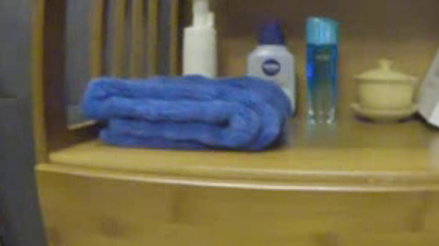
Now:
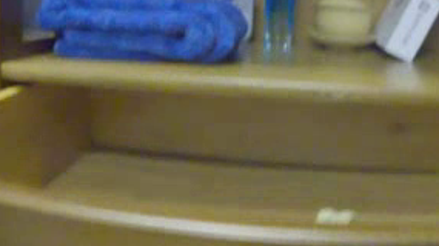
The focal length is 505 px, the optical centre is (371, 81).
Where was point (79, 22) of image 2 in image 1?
[124, 111]
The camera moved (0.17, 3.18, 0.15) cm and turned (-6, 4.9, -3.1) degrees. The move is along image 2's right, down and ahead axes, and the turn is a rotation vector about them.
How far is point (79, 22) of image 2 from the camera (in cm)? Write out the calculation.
Match in image 1: (124, 111)
Lens distortion: too large to triangulate
Depth ≈ 37.3 cm
